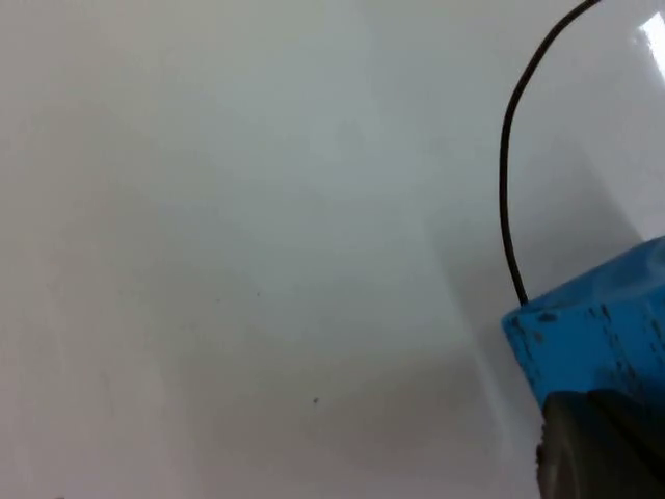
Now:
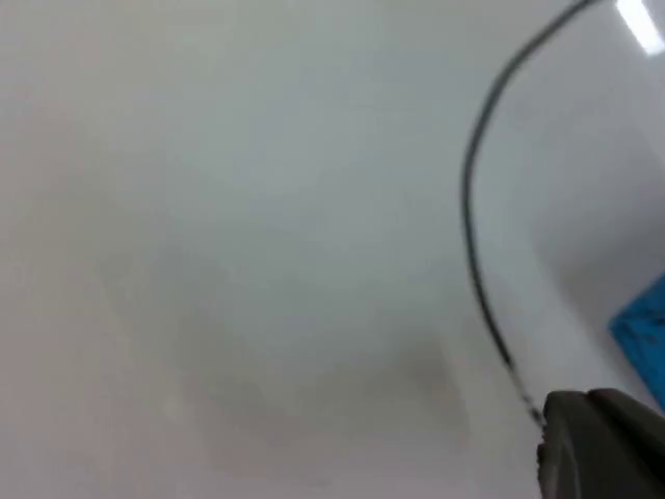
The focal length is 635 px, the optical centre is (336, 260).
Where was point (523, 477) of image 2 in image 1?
[524, 427]
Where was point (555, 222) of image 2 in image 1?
[583, 171]
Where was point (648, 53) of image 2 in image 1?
out of view
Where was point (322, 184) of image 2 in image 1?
[345, 102]
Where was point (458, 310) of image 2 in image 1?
[474, 248]
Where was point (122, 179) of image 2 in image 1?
[136, 69]
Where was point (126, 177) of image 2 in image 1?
[141, 67]
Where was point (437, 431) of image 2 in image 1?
[440, 370]
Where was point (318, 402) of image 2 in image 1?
[319, 325]
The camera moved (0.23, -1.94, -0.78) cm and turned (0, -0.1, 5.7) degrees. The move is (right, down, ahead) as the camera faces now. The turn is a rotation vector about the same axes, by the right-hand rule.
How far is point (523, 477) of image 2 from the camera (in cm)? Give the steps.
In image 1: (524, 427)
Lens distortion: small
With the camera's turn undone = (524, 427) rotated by (0, 0.1, -5.7) degrees = (541, 408)
Shift in y = 408 - 477 = -69 px
Pixels from centre = 408 - 260 = 148 px
Depth = (focal length · move down - pixels from centre · move ahead) / shift = (635 · (-1.94) - 148 · (-0.78)) / (-69) = (-1231.9 - (-115.44)) / (-69) = -1116.46 / (-69) = 16.2 cm
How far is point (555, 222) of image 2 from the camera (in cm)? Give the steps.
In image 1: (583, 171)
Lens distortion: small
With the camera's turn undone = (583, 171) rotated by (0, 0.1, -5.7) degrees = (574, 147)
Shift in y = 147 - 222 = -75 px
Pixels from centre = 147 - 260 = -113 px
Depth = (focal length · move down - pixels from centre · move ahead) / shift = (635 · (-1.94) - (-113) · (-0.78)) / (-75) = (-1231.9 - 88.14) / (-75) = -1320.04 / (-75) = 17.6 cm
